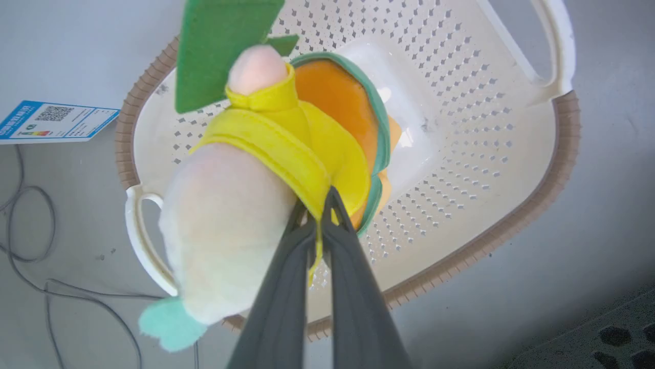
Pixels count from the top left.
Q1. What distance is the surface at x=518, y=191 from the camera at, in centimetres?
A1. 16.9

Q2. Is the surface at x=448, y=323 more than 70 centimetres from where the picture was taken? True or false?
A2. False

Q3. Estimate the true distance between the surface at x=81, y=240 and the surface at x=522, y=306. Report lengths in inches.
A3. 26.6

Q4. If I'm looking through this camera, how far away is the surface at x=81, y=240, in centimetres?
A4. 40.1

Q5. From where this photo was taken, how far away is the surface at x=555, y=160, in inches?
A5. 6.0

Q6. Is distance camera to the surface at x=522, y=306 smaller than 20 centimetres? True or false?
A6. False

